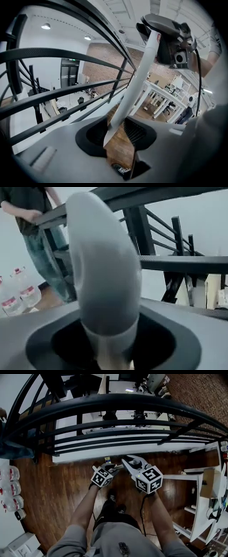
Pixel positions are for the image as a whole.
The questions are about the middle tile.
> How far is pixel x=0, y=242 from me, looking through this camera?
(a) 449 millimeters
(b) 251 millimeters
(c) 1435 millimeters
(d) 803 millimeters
c
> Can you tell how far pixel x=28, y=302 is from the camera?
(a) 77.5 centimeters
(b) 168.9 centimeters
b
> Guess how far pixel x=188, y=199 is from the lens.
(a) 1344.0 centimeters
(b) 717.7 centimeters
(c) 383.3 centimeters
c
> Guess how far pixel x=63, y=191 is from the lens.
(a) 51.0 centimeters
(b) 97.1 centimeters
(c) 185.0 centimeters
c
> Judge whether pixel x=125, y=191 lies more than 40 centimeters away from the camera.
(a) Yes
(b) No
b
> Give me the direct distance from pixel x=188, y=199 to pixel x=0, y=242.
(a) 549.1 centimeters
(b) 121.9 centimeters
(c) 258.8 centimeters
a
